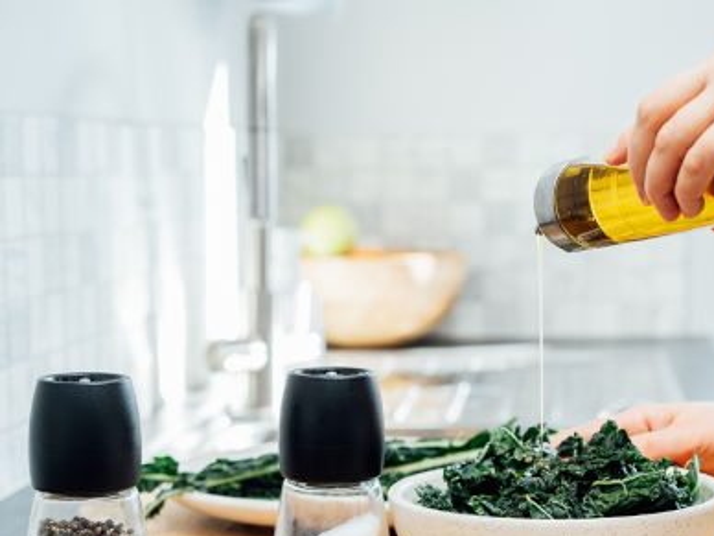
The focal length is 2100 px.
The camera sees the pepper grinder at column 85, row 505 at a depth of 1.16 m.
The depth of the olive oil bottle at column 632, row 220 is 1.23 m.
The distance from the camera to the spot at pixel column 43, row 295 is 1.66 m.
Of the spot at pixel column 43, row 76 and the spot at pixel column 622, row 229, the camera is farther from the spot at pixel column 43, row 76.
